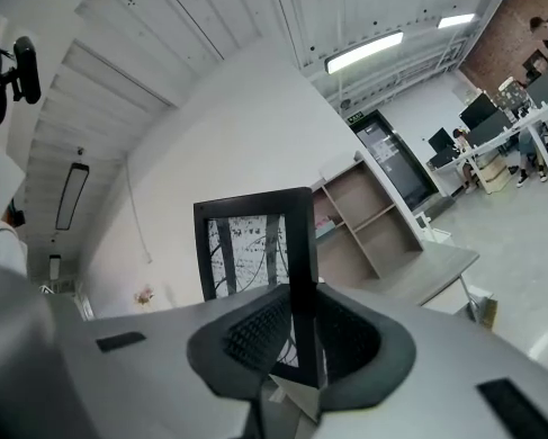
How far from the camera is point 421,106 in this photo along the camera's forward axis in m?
2.60

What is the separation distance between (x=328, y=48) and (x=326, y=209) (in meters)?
2.19

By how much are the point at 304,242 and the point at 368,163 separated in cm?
80.5

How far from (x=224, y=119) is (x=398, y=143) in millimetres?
3818

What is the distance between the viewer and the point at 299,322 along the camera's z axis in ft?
0.38

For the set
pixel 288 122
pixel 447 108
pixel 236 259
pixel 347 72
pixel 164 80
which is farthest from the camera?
pixel 447 108

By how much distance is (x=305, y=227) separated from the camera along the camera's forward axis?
4.16 inches

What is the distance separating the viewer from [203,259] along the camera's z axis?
145 mm

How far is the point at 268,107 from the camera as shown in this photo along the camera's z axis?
1.05 m

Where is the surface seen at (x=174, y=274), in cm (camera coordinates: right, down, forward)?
(-80.4, 44.6, 130.2)

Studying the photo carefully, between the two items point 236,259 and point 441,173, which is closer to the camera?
point 236,259

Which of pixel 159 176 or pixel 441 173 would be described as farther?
pixel 441 173

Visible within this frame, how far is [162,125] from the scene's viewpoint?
145.5 cm

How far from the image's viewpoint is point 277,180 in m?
1.01

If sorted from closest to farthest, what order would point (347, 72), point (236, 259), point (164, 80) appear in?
1. point (236, 259)
2. point (164, 80)
3. point (347, 72)

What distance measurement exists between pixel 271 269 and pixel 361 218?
87.3 centimetres

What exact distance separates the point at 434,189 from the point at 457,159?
1111 millimetres

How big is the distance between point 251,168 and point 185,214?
64.0 cm

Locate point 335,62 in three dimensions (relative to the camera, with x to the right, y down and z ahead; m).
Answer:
(0.600, -1.669, 1.287)

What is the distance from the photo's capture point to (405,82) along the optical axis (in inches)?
94.53

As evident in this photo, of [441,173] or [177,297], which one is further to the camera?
[441,173]

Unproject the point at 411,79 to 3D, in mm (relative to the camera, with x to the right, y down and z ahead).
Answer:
(3040, -3196, 2324)

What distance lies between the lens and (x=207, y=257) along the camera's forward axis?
14.3 centimetres
